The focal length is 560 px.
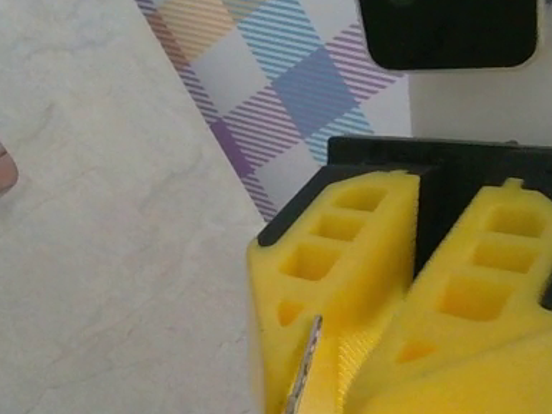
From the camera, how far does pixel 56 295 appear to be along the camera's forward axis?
422 millimetres

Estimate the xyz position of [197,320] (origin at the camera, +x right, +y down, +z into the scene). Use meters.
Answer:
(-0.076, 0.110, 0.539)

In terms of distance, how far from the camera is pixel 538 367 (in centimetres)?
8.1

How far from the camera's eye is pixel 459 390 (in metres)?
0.08

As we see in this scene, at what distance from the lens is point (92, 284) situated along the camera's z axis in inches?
17.96

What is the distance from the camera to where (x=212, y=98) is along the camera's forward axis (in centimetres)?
80.4

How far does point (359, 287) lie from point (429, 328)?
22 mm

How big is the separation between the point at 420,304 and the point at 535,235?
3.2cm

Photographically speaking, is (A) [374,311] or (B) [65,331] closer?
(A) [374,311]

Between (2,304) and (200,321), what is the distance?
7.95 inches

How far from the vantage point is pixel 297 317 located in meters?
0.10

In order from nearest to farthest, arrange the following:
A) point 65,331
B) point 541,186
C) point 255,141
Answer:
1. point 541,186
2. point 65,331
3. point 255,141

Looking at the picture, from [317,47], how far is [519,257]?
2.202ft

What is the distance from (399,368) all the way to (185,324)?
1.513 ft

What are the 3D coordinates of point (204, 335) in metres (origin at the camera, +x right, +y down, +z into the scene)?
(-0.069, 0.125, 0.536)

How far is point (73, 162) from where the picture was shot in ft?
1.66

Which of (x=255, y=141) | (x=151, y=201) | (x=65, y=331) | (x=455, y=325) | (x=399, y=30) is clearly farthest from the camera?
(x=255, y=141)

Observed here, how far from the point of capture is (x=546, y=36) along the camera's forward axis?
12.9 centimetres

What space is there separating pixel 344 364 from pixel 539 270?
0.04 metres

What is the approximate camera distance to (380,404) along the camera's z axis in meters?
0.08

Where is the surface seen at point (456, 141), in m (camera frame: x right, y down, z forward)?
(0.045, -0.016, 0.141)

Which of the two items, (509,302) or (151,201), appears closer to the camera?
(509,302)

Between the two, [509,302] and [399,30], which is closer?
[509,302]
